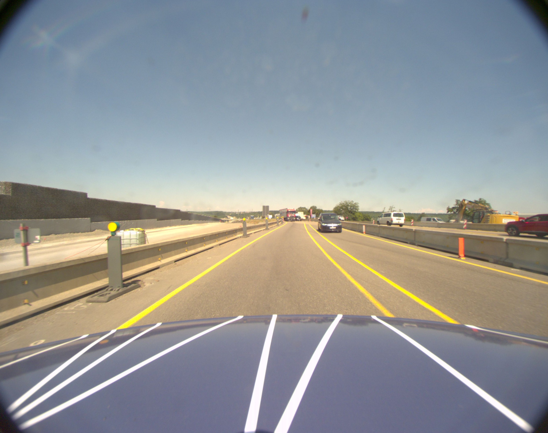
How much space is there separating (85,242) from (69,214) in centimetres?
879

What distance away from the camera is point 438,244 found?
7.98 m

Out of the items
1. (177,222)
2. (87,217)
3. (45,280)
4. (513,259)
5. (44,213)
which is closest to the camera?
(45,280)

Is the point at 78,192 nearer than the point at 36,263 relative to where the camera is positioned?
No

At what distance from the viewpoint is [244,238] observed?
14486mm

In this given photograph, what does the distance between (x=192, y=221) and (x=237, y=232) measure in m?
70.0

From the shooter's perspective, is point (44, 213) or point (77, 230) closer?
point (44, 213)

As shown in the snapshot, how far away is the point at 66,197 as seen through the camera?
20.1 metres

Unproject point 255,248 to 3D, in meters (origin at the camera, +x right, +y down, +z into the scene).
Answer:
(-1.02, 1.58, 10.24)

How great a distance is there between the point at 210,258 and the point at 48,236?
2098cm

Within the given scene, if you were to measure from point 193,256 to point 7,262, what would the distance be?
856cm

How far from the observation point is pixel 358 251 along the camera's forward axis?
29.2 ft

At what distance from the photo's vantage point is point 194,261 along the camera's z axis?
7418mm

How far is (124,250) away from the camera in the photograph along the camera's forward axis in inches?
336

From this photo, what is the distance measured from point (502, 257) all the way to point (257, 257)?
25.2 feet

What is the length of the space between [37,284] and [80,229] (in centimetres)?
2568

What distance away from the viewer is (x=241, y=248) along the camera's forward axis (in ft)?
33.5

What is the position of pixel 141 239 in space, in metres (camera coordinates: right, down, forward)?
(-6.42, 1.02, 9.26)

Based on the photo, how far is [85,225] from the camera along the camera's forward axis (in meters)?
22.3

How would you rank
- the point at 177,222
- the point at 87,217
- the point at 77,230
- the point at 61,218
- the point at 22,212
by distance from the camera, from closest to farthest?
1. the point at 22,212
2. the point at 61,218
3. the point at 77,230
4. the point at 87,217
5. the point at 177,222

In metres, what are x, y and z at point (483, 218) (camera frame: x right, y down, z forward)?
(27.10, -0.05, 25.01)

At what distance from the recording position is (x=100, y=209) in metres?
25.3
